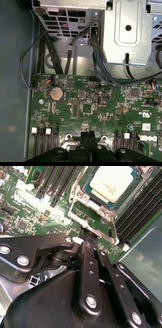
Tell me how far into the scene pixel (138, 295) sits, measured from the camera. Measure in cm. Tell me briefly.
Roughly 10.2 cm from the viewpoint.
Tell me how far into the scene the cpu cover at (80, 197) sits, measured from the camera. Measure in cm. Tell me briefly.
Roughly 17.7 cm from the viewpoint.
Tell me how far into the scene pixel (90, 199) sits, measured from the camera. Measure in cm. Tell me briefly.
Roughly 18.2 cm from the viewpoint.
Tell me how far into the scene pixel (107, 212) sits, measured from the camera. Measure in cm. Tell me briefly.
Roughly 18.7 cm from the viewpoint.
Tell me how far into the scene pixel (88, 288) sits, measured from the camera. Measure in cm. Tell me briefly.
Roughly 6.9 cm from the viewpoint.
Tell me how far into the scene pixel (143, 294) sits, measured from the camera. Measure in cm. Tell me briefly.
Roughly 9.9 cm from the viewpoint.
